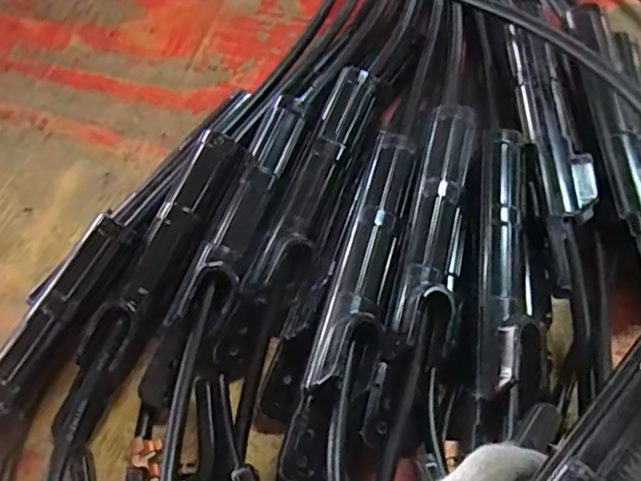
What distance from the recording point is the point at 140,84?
446mm

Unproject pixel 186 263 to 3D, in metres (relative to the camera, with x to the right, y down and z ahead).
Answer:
(-0.077, 0.013, 0.328)

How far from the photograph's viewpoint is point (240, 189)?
337 millimetres

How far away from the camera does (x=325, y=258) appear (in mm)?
328

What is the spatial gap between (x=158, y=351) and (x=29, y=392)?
0.071 meters

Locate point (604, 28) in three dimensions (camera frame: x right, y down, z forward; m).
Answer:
(0.187, -0.140, 0.376)

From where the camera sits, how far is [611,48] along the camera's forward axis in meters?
0.369

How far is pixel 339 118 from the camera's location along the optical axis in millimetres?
345

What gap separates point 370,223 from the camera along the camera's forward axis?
31.5 cm

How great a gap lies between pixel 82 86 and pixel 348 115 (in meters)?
0.231

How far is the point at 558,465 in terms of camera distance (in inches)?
7.68

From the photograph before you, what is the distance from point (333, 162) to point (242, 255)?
0.078 meters

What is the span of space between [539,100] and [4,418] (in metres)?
0.349

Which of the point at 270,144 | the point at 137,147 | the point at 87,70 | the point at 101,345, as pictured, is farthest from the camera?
the point at 87,70

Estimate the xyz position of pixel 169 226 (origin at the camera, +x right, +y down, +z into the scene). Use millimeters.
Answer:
(-88, -8, 332)

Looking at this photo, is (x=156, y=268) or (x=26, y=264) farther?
(x=26, y=264)

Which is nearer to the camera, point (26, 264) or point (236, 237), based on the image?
point (236, 237)

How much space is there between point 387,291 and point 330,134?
0.103 m

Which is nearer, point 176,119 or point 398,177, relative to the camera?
point 398,177

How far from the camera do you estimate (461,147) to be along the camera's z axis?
329 mm

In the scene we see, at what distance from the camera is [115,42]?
46.8 centimetres

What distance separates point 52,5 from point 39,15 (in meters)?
0.015

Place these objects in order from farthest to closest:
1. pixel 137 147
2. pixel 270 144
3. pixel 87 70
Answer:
1. pixel 87 70
2. pixel 137 147
3. pixel 270 144
